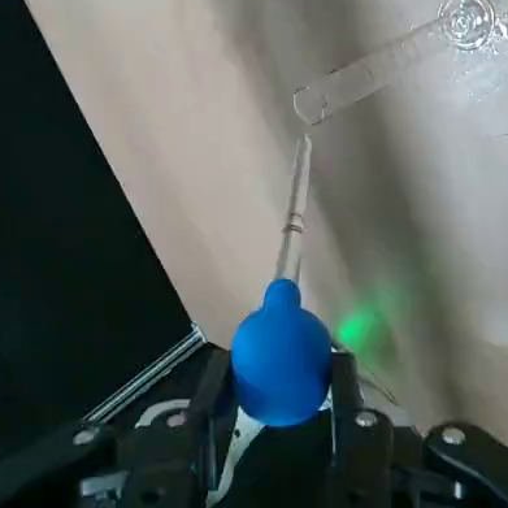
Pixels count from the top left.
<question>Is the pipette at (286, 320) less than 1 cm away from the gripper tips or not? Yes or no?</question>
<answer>no</answer>
